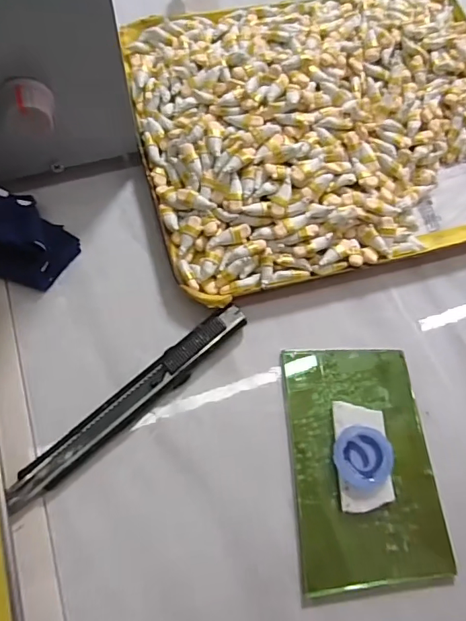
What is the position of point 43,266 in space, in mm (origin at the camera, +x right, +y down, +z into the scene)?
(-98, -23, 248)

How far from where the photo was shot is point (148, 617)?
21.2 centimetres

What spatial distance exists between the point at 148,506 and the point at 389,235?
0.598 ft

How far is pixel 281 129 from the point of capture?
0.840 ft

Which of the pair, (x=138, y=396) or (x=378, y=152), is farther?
(x=378, y=152)

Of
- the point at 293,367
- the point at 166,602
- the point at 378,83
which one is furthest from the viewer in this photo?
the point at 378,83

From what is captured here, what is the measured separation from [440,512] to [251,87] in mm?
234

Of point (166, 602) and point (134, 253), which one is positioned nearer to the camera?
point (166, 602)

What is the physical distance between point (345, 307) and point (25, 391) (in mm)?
167

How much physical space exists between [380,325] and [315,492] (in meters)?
0.09

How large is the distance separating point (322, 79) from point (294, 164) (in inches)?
2.27

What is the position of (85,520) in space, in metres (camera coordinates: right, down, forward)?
(-0.064, 0.091, 0.221)

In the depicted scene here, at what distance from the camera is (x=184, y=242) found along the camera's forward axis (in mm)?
252

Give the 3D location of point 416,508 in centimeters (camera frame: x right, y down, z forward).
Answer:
(8.4, 9.0, 22.5)

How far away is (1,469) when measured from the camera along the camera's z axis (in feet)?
0.68

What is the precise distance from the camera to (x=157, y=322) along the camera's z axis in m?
0.25

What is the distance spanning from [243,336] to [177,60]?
0.17 metres

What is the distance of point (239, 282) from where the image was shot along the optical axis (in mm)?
246

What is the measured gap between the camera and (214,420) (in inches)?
9.37

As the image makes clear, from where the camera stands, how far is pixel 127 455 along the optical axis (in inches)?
9.01

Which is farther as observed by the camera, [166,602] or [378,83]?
[378,83]

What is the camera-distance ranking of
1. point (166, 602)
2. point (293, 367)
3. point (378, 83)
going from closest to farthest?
point (166, 602), point (293, 367), point (378, 83)

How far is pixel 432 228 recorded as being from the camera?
27.5 cm
